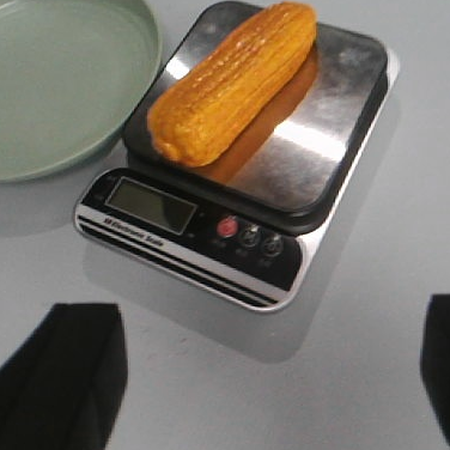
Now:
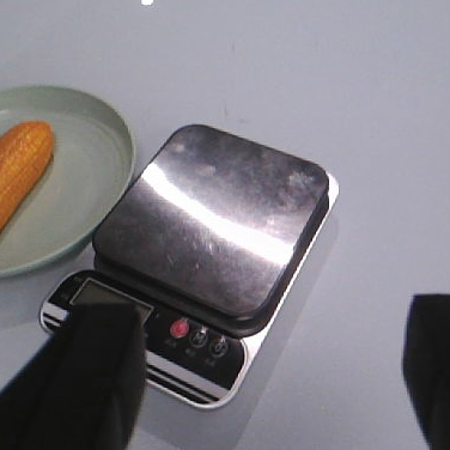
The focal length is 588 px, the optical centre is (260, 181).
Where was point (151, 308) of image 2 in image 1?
[194, 206]
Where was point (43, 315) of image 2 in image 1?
[78, 218]
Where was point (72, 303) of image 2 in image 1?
[107, 204]
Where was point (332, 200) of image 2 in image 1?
[392, 78]
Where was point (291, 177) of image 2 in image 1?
[343, 54]
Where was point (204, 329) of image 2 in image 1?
[254, 227]
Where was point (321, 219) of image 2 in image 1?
[381, 99]
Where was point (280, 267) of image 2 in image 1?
[337, 156]
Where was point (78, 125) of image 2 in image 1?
[97, 11]
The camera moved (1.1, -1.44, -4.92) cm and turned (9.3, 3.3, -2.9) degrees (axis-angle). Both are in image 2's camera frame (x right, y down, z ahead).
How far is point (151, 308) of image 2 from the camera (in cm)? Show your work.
Same point in image 1: (194, 206)
Lens distortion: small
With the camera's turn undone = (194, 206) rotated by (-9.3, -3.3, 2.9) degrees = (154, 299)
Shift in y = 299 - 308 = -9 px, too small to triangulate
Depth by eye ≈ 39.3 cm
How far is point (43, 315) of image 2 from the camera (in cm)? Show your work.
Same point in image 1: (78, 218)
Lens distortion: small
With the camera's turn undone = (78, 218) rotated by (-9.3, -3.3, 2.9) degrees = (31, 307)
Shift in x = 31 - 43 = -12 px
Pixels from centre = 31 - 260 = -229 px
Depth = (focal length × move right - pixels from centre × move ahead) / shift = (588 × 1.1 - (-229) × (-4.92)) / (-12) = (646.8 - 1126.68) / (-12) = -479.88 / (-12) = 40.0 cm
